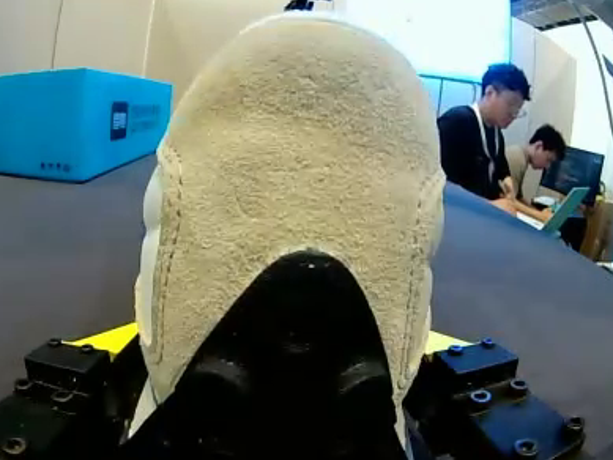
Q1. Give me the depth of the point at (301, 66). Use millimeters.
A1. 59 mm

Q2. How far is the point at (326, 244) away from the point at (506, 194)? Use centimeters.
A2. 160.7 cm

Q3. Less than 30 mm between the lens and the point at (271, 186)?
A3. no

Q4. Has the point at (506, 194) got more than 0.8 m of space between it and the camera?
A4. yes

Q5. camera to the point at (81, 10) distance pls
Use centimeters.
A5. 164.8 cm

